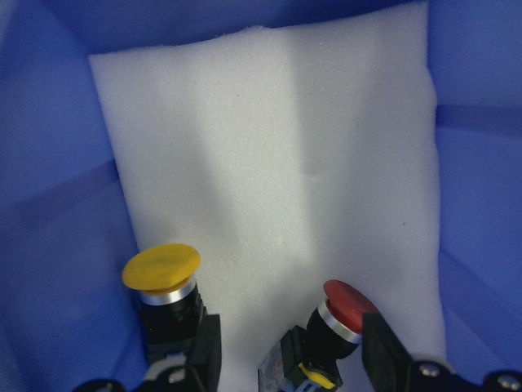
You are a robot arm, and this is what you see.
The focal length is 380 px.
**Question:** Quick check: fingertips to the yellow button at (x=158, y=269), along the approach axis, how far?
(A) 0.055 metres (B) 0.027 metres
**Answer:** B

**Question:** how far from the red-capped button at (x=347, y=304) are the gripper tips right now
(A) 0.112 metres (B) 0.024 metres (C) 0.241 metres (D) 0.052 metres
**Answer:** D

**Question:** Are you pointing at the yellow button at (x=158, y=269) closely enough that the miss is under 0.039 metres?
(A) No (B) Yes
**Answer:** A

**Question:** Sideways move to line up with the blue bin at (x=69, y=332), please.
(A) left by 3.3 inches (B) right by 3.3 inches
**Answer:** A

